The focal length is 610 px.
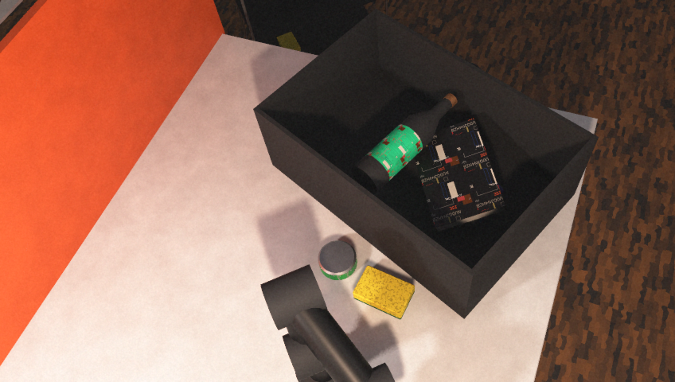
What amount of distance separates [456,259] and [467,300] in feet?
0.407

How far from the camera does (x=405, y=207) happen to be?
1425 millimetres

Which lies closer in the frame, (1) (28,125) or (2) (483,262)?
(2) (483,262)

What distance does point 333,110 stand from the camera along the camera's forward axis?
1579mm

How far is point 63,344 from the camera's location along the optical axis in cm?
133.8

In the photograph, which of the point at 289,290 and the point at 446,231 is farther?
the point at 446,231

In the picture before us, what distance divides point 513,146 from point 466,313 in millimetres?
421

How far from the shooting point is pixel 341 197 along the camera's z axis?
4.320 ft

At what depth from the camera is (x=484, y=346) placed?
48.78 inches

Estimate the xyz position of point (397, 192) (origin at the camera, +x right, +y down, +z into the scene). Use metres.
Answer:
(0.142, 0.005, 1.448)

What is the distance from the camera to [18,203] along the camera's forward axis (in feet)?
4.103

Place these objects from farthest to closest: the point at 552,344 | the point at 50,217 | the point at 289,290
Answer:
the point at 552,344, the point at 50,217, the point at 289,290

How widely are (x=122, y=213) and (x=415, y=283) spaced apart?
29.00 inches

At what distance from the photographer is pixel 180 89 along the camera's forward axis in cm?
167.9

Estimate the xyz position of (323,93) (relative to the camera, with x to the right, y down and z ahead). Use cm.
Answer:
(-3.4, -23.9, 149.9)

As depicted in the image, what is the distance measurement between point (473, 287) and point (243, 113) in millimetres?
799

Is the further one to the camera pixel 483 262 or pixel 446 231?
pixel 446 231

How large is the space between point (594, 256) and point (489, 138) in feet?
2.426

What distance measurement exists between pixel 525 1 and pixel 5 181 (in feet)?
7.039

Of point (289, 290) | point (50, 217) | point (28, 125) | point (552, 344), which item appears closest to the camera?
point (289, 290)

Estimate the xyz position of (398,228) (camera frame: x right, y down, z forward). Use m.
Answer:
(0.119, 0.074, 1.196)

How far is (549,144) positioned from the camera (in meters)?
1.325

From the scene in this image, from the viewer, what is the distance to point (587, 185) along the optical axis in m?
2.091
